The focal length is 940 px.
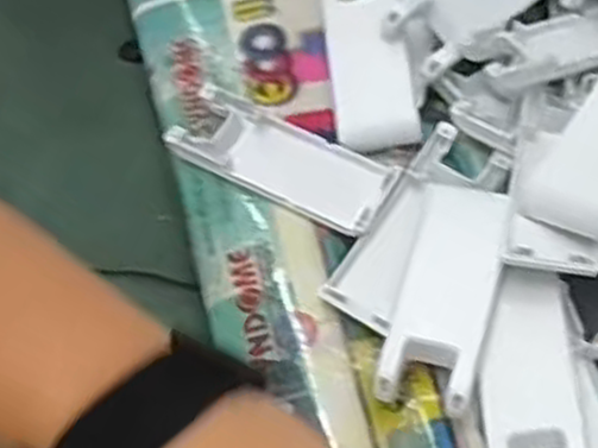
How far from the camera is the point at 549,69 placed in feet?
1.38

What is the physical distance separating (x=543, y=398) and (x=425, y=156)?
0.424ft

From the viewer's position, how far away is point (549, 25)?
44.9 cm

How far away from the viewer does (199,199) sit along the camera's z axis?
442mm

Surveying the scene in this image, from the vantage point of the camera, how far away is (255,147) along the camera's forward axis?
0.45 m

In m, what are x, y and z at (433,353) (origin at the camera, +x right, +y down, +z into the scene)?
(0.055, 0.053, 0.376)

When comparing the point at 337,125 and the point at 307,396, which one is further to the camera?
the point at 337,125

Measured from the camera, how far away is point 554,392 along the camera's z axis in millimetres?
361

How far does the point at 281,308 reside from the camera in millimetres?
409

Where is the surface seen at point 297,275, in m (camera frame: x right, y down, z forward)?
(0.000, 0.023, 0.415)

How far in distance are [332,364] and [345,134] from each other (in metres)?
0.11

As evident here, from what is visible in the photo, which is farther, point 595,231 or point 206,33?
point 206,33

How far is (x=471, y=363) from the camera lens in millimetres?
367

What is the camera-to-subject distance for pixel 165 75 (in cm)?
48.3

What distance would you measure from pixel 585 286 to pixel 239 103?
18.3cm

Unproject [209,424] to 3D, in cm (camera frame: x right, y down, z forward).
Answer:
(-2.2, 4.9, 22.4)

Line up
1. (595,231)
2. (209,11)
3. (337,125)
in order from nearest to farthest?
1. (595,231)
2. (337,125)
3. (209,11)

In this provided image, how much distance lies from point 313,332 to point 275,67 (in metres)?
0.15

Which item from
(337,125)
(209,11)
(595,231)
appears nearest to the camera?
(595,231)

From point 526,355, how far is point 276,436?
6.78 inches

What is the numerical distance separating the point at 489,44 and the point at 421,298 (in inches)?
4.98

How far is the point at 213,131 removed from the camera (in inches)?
17.85

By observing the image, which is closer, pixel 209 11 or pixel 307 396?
pixel 307 396
